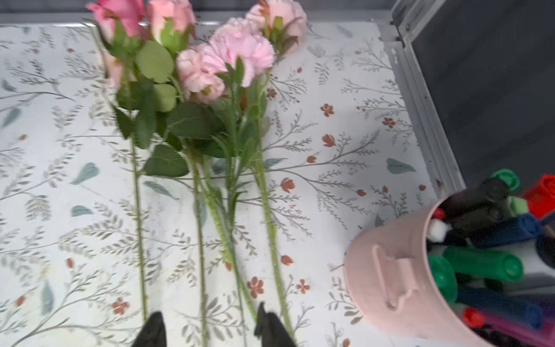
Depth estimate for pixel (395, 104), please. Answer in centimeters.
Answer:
39.9 cm
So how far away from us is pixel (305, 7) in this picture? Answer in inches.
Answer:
16.5 in
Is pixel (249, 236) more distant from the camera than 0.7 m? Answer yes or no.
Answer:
no
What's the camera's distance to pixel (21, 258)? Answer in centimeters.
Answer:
23.4 cm
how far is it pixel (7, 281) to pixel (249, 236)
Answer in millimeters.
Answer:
235 mm
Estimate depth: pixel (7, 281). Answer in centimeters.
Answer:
22.6 cm
